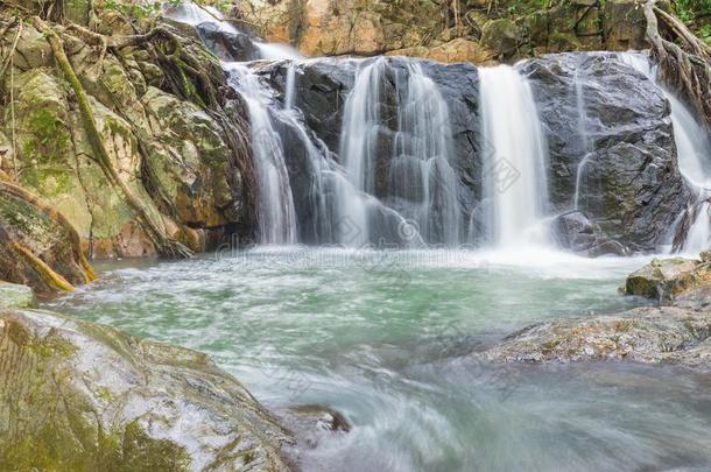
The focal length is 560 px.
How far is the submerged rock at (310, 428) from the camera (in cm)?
285.9
